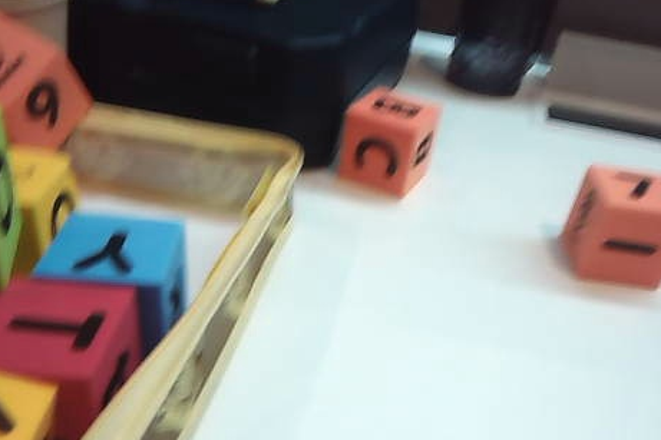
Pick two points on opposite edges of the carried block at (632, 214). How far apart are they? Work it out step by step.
Real size ≈ 6.9 cm
Opposite edges: (606, 280), (650, 173)
Apparent size = √((650 − 606)² + (280 − 173)²) = 116 px
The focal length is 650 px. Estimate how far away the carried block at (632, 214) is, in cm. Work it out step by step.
Depth = focal length × real size ÷ apparent size = 650 × 6.9 ÷ 116 = 38.7 cm
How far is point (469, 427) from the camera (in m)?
0.286
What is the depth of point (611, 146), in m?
0.564
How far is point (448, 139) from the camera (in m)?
0.539
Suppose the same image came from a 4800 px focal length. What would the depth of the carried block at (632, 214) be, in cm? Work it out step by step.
Depth = focal length × real size ÷ apparent size = 4800 × 6.9 ÷ 116 = 285.5 cm
